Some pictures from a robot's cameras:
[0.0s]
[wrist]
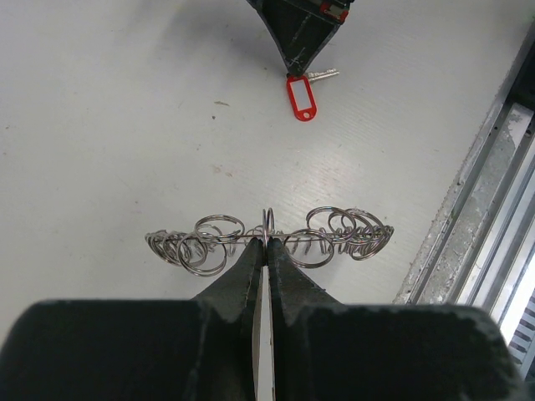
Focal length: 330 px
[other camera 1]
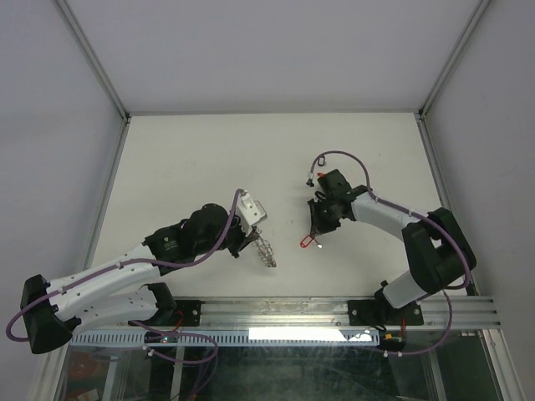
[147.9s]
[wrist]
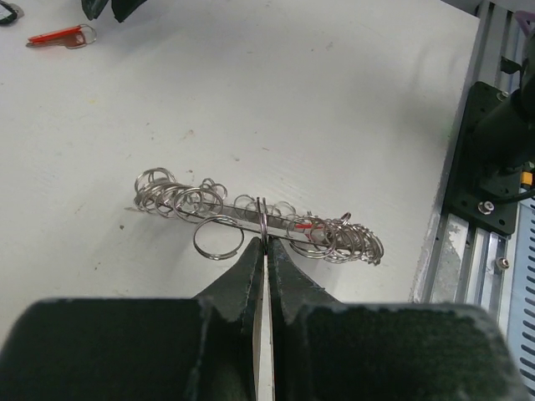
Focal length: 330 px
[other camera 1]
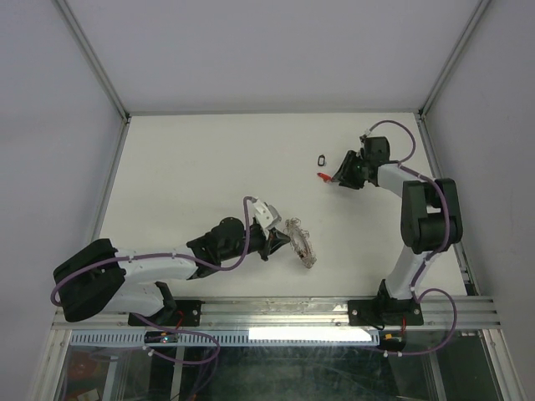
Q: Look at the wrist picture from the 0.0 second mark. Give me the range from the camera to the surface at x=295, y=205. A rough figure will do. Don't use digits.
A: three hundred seven millimetres
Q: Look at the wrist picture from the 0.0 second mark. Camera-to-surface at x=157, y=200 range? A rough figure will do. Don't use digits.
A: three hundred eleven millimetres
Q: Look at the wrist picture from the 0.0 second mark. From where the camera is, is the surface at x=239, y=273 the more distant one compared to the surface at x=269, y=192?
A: nope
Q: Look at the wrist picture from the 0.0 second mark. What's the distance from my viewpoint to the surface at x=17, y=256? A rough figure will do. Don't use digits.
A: three hundred six millimetres
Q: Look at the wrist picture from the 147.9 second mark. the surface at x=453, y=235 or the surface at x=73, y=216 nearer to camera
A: the surface at x=73, y=216
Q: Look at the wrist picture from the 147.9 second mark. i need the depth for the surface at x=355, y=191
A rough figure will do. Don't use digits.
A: three hundred six millimetres
